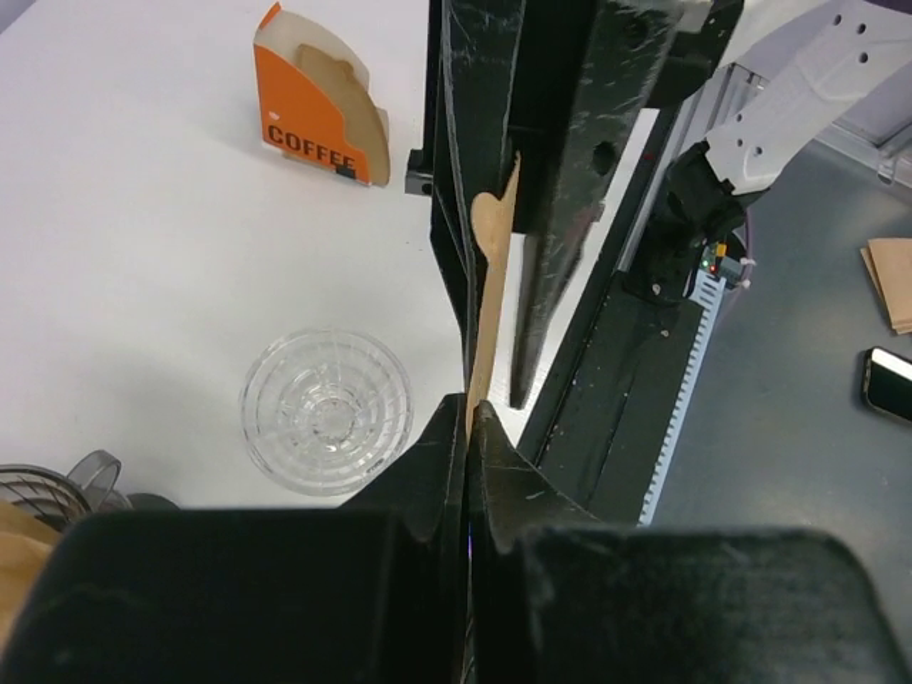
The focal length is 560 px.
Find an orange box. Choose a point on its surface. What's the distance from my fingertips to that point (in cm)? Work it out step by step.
Where the fingertips would meet: at (466, 414), depth: about 14.9 cm
Orange box: at (321, 117), depth: about 55.6 cm
Forward = object depth - fingertip depth = 55.6 - 14.9 = 40.7 cm
Right of the fingertips: about -14.3 cm
Down from the fingertips: about -24.5 cm
Total distance = sqrt(forward^2 + right^2 + down^2) = sqrt(40.7^2 + (-14.3)^2 + (-24.5)^2) = 49.6 cm
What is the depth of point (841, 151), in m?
0.773
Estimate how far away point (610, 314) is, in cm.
63.1
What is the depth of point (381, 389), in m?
0.364
